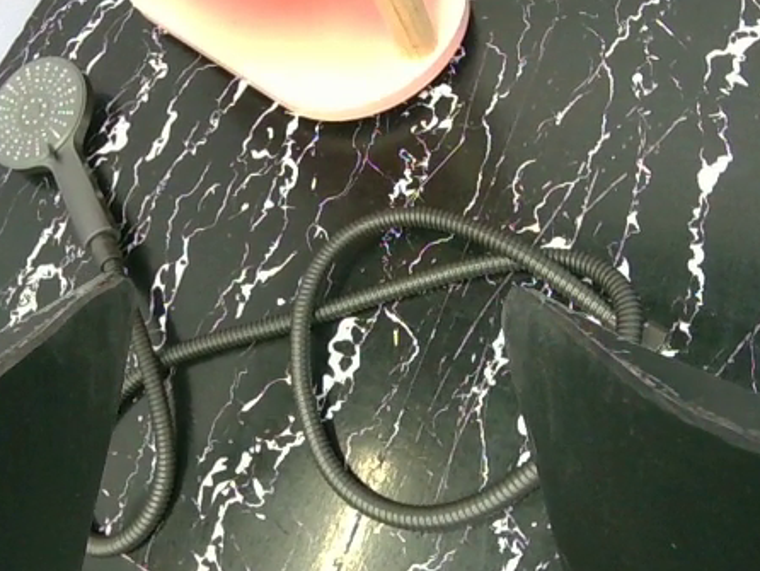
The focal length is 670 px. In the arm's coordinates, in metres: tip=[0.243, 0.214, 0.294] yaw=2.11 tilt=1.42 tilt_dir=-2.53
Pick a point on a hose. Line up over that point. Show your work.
Hose: pixel (578, 276)
Where the gripper would land: (515, 479)
Offset right in the picture: about 0.053 m
Offset up in the picture: about 0.108 m
Picture right, in the arm's axes = (cos(yaw), sin(yaw)) = (cos(2.11), sin(2.11)) = (-0.513, 0.858)
Picture up, in the arm's axes = (-sin(yaw), cos(yaw)) = (-0.858, -0.513)
Move = offset right * picture right + offset up * picture up = 0.053 * (-0.513, 0.858) + 0.108 * (-0.858, -0.513) = (-0.120, -0.010) m
Target = tip + move = (0.243, 0.214) + (-0.120, -0.010) = (0.123, 0.204) m
Length of the move = sqrt((-0.120)^2 + (-0.010)^2) = 0.120 m
Lined up already (within 0.02 m)? 0.120 >= 0.02, so no
